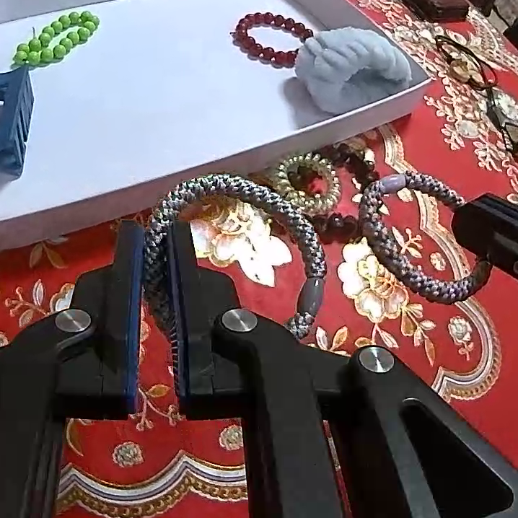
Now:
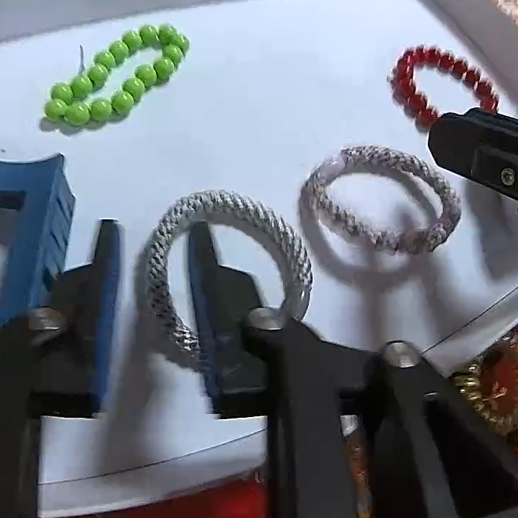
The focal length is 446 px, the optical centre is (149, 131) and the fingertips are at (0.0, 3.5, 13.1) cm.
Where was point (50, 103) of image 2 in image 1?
[17, 54]
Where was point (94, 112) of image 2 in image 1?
[43, 57]
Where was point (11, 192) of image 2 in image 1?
out of view
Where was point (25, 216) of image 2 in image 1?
[6, 101]
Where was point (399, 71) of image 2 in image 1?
[239, 27]
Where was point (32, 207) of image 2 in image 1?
[10, 95]
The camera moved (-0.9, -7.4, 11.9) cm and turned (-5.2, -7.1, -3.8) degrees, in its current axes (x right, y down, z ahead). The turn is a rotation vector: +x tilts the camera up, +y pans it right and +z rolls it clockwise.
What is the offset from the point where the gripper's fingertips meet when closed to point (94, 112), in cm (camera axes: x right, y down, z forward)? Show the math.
Match in image 1: (43, 57)
Lens distortion: small
Corrected for the turn = (43, 57) rotated by (5.2, 7.1, 3.8) degrees = (105, 12)
Disparity in y = 12 − 112 = -100 px
Pixels from centre = 12 − 131 = -119 px
Depth = (focal length × move down − pixels from centre × move ahead) ÷ disparity = (446 × (-7.4) − (-119) × 11.9) ÷ (-100) = (-3300.4 − (-1416.1)) ÷ (-100) = -1884.3 ÷ (-100) = 18.8 cm
Right of the camera = (x − centre x) × depth ÷ focal length = (94 − 149) × 18.8 ÷ 446 = -2.3 cm
Down from the camera = (y − centre y) × depth ÷ focal length = (112 − 131) × 18.8 ÷ 446 = -0.8 cm
From the fingertips = (right, down, depth) − fingertips = (-2.3, -0.8, 18.8) − (0.0, 3.5, 13.1) = (-2.3, -4.3, 5.7) cm
Between the fingers? no
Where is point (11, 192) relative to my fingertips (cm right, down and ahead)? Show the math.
Match in image 1: out of view, so can't triangulate
Estimated depth ≈ 13.9 cm
Right of the camera ≈ -4.5 cm
Down from the camera ≈ 2.0 cm
From the fingertips = (right, down, depth) − fingertips = (-4.5, 2.0, 13.9) − (0.0, 3.5, 13.1) = (-4.5, -1.5, 0.8) cm
Between the fingers? maybe
